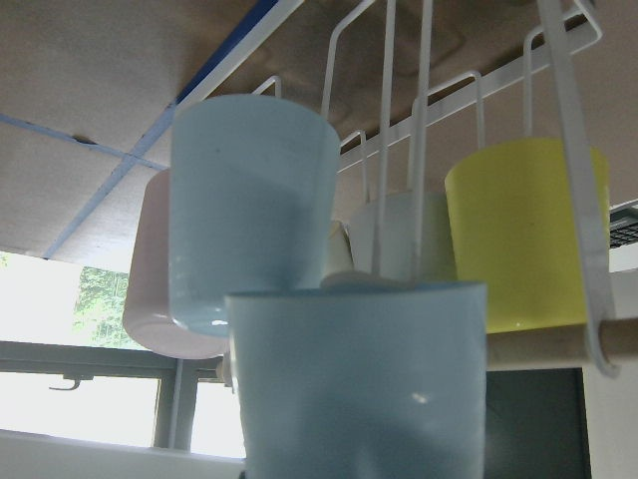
Prompt: please estimate depth for the point at (405, 456)
Response: about 11.2 cm

Prompt: Are the camera and the point at (107, 105) separated by more than 20 cm? True or false?
Response: true

Prompt: Estimate how far from the lens the point at (131, 153) is.
Response: about 37.7 cm

Prompt: Would you say the point at (389, 407) is behind the point at (265, 166), depth-wise, from the camera's view? True or false?
Response: false

Prompt: the depth at the point at (393, 276)?
Response: about 24.6 cm

Prompt: please estimate depth for the point at (301, 315)
Response: about 11.3 cm

